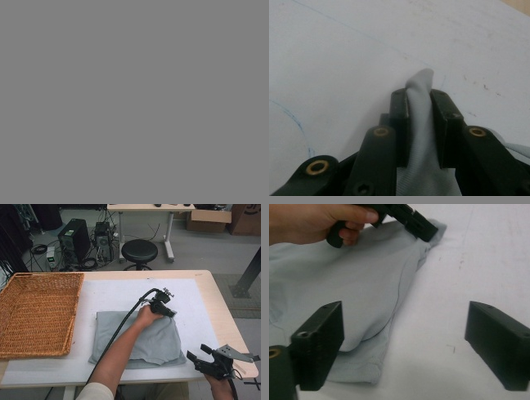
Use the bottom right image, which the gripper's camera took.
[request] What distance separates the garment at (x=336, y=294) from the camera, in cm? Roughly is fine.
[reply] around 21 centimetres
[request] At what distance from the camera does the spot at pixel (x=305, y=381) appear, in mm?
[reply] around 67 millimetres
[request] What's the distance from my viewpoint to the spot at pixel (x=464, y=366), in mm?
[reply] around 131 millimetres
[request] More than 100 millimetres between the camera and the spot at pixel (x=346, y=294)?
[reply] yes
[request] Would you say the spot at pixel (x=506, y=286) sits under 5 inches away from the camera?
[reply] no
